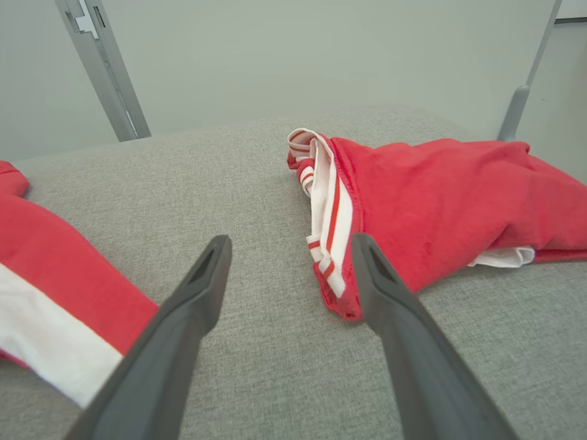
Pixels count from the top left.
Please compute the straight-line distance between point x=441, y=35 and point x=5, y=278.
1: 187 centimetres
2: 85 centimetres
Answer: 2
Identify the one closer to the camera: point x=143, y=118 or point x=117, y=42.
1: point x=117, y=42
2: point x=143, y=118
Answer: 1
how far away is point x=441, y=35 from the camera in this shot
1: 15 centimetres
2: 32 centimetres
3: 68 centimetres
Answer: 3
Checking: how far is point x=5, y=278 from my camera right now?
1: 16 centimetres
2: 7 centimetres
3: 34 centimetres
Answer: 1
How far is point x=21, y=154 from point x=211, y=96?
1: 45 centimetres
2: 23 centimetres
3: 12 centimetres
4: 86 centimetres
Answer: 1
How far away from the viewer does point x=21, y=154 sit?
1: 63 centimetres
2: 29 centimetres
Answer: 1
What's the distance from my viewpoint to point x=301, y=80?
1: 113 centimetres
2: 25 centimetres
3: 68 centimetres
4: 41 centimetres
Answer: 3
